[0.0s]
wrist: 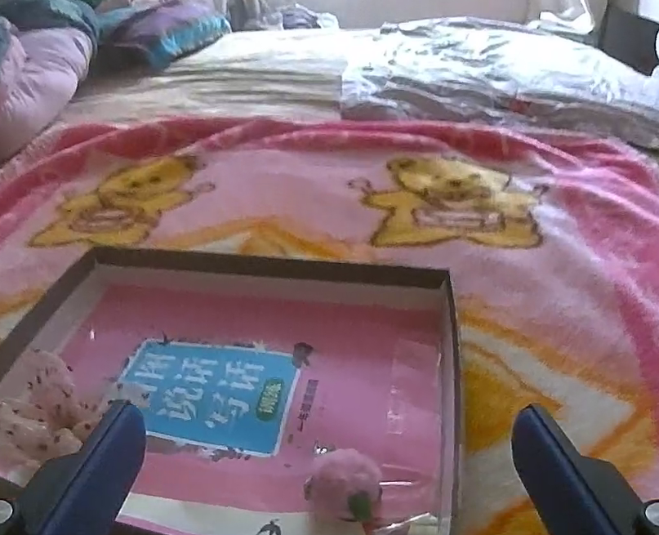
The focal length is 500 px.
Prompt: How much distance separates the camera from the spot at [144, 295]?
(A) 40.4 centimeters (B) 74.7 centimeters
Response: (A) 40.4 centimeters

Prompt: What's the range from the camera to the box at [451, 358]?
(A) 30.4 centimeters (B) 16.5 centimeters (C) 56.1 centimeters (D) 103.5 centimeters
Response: (A) 30.4 centimeters

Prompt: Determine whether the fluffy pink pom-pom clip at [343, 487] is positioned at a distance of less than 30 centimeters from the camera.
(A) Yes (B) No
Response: (A) Yes

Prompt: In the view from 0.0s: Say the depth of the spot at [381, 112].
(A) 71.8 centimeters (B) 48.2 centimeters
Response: (A) 71.8 centimeters

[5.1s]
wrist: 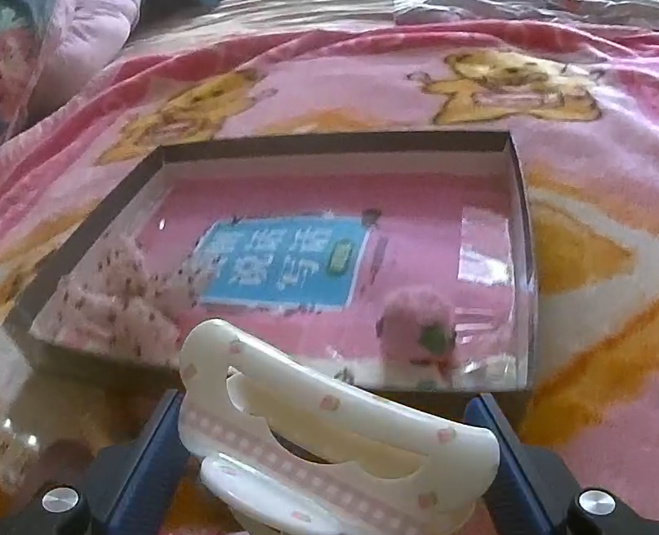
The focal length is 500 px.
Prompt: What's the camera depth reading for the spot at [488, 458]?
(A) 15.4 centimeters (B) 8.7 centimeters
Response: (B) 8.7 centimeters

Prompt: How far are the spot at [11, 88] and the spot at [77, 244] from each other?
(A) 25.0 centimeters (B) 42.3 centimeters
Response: (B) 42.3 centimeters

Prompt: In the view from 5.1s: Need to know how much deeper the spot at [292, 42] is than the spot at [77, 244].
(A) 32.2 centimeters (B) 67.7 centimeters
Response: (A) 32.2 centimeters

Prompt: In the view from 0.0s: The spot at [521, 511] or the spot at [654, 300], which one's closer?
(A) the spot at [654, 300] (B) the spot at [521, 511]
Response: (B) the spot at [521, 511]

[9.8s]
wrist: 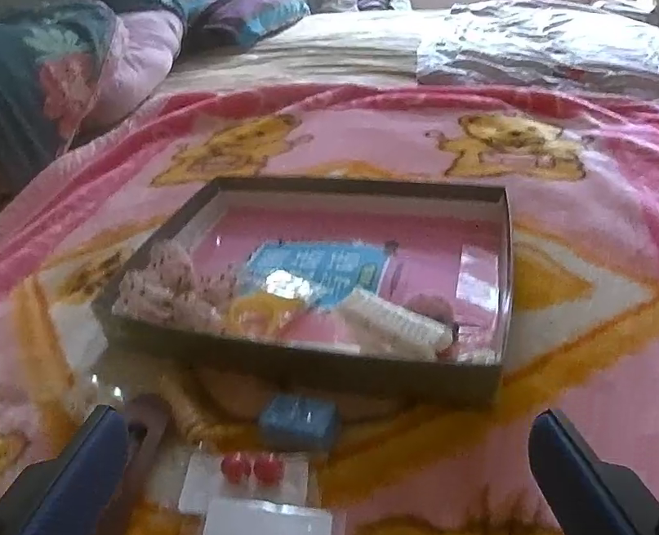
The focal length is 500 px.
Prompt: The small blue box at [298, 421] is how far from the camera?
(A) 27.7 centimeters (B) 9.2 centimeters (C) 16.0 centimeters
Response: (A) 27.7 centimeters

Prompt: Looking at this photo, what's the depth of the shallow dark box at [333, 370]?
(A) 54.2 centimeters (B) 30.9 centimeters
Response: (B) 30.9 centimeters

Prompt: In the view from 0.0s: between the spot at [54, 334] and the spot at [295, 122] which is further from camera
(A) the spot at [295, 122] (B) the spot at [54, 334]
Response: (A) the spot at [295, 122]

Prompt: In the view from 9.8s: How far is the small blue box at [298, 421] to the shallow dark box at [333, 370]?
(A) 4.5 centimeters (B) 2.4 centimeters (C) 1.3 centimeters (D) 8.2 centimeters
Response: (A) 4.5 centimeters

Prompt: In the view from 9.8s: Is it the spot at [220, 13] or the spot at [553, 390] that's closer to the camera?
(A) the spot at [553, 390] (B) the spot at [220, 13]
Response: (A) the spot at [553, 390]

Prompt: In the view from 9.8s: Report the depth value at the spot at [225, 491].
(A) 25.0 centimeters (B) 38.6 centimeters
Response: (A) 25.0 centimeters

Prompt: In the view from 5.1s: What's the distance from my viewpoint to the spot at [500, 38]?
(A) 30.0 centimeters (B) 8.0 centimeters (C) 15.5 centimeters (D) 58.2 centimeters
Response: (D) 58.2 centimeters

